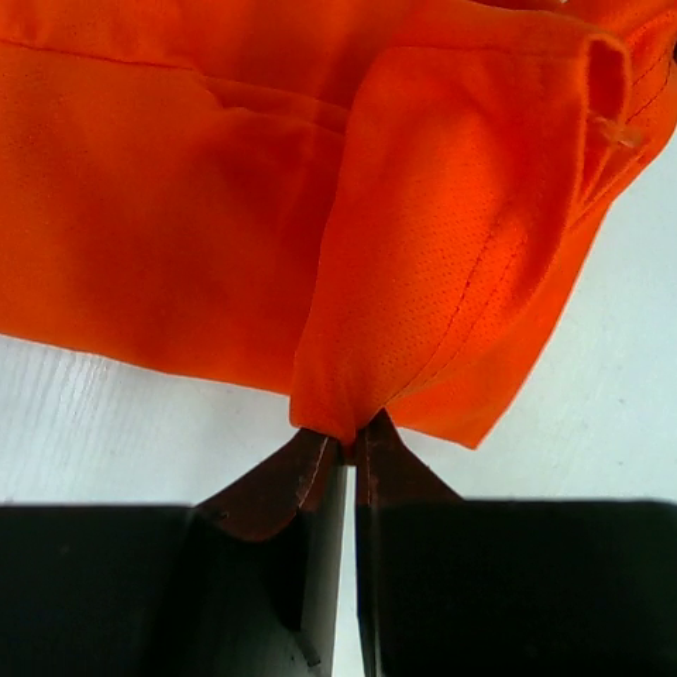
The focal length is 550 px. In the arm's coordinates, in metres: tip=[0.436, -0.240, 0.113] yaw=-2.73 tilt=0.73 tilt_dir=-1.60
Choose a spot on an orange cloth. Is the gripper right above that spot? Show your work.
Orange cloth: at (188, 200)
Where the gripper would land: (297, 351)
Error right in the picture ≈ -0.037 m
Error up in the picture ≈ 0.056 m
Picture right, in the arm's axes = (cos(yaw), sin(yaw)) = (cos(-2.73), sin(-2.73)) = (-0.916, -0.400)
Picture up, in the arm's axes = (-sin(yaw), cos(yaw)) = (0.400, -0.916)
Move = error right × picture right + error up × picture up = -0.037 × (-0.916, -0.400) + 0.056 × (0.400, -0.916) = (0.056, -0.036) m
Target = tip + move = (0.436, -0.240) + (0.056, -0.036) = (0.492, -0.276) m
Distance to move = √(0.056² + (-0.036)²) = 0.067 m
Lined up (within 0.02 m)? 0.067 ≥ 0.02, so no
